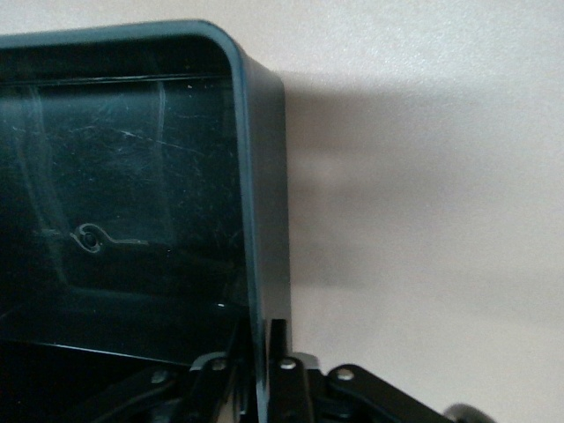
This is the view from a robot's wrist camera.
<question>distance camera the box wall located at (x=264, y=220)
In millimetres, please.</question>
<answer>140 millimetres</answer>
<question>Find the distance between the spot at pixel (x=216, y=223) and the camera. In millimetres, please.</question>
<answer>241 millimetres</answer>
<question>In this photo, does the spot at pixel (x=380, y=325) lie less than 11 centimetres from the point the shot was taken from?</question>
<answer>no</answer>
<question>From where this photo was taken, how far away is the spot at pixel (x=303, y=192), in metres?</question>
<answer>0.21 metres</answer>
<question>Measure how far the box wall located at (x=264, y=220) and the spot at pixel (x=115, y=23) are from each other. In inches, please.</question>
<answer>6 inches</answer>
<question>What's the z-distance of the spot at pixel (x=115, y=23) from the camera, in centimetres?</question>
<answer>20 centimetres</answer>
